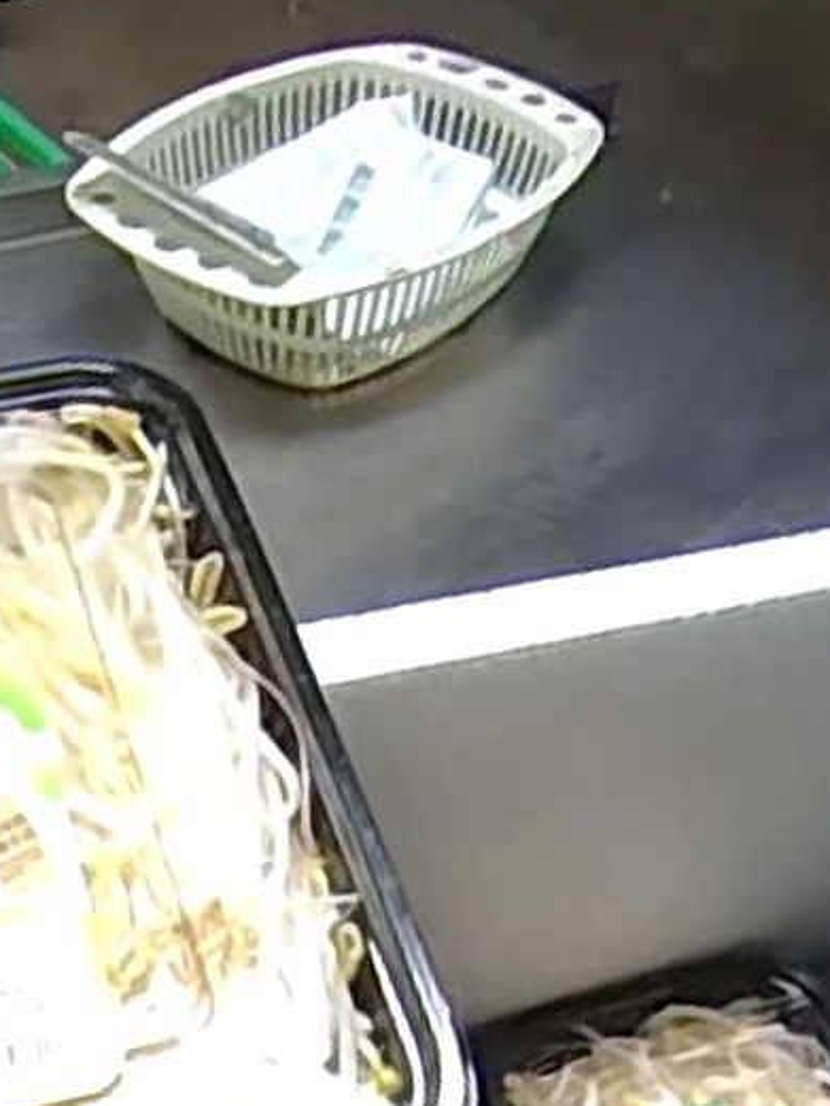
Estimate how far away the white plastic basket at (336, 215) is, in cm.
95.6
